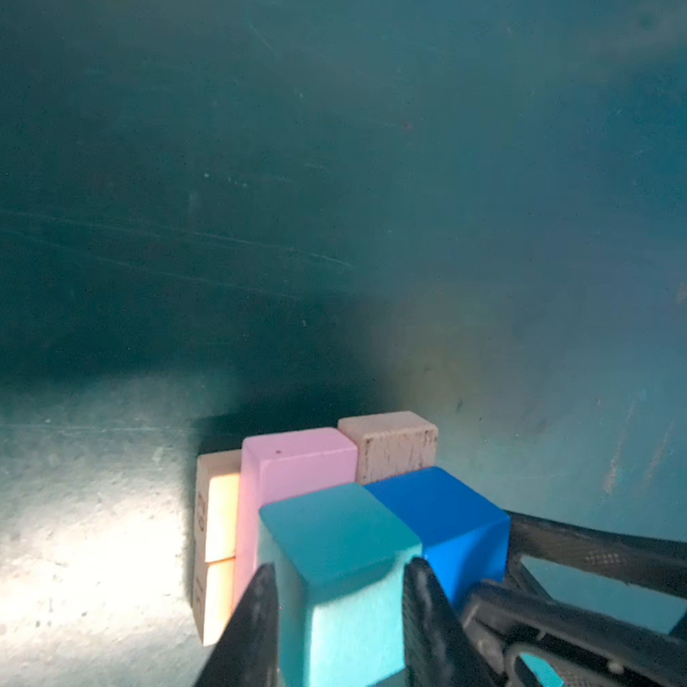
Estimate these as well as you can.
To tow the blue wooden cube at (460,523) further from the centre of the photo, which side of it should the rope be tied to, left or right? right
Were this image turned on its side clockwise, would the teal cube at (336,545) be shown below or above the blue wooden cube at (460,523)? above
